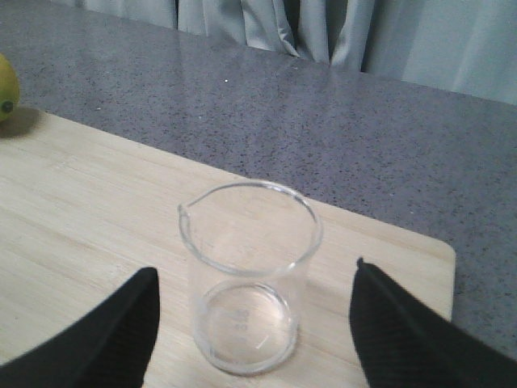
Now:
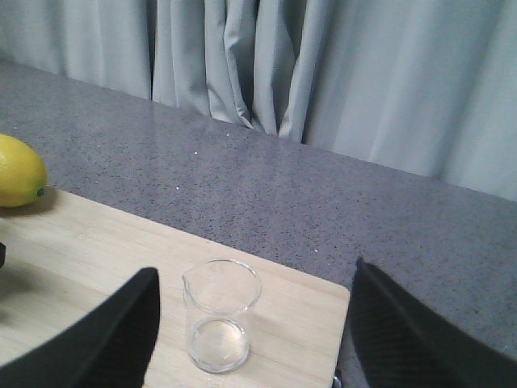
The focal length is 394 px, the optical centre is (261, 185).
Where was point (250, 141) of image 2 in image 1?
[295, 69]
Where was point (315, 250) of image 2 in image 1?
[390, 194]
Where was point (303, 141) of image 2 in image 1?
[363, 70]
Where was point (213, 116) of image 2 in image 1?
[250, 44]
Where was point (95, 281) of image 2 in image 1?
[67, 224]
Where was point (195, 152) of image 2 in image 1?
[226, 80]
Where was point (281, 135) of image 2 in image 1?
[335, 61]
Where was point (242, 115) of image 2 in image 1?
[285, 39]
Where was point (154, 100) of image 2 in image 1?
[180, 29]
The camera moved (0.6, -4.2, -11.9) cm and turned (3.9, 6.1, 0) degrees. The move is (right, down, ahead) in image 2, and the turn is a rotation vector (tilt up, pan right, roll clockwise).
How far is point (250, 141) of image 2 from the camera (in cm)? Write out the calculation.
Same point in image 1: (295, 69)
Lens distortion: small
Corrected for the turn = (295, 69) rotated by (-3.9, -6.1, 0) degrees = (253, 98)
Parallax in y = 98 − 141 = -43 px
Pixels from centre = 98 − 185 = -87 px
Depth = (focal length × move down − pixels from centre × move ahead) ÷ parallax = (394 × (-4.2) − (-87) × (-11.9)) ÷ (-43) = (-1654.8 − 1035.3) ÷ (-43) = -2690.1 ÷ (-43) = 62.6 cm
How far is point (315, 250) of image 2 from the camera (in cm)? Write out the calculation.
Same point in image 1: (390, 194)
Lens distortion: small
Corrected for the turn = (390, 194) rotated by (-3.9, -6.1, 0) degrees = (345, 220)
Parallax in x = 345 − 315 = 30 px
Pixels from centre = 345 − 261 = 84 px
Depth = (focal length × move right − pixels from centre × move ahead) ÷ parallax = (394 × 0.6 − 84 × (-11.9)) ÷ 30 = (236.4 − (-999.6)) ÷ 30 = 1236 ÷ 30 = 41.2 cm
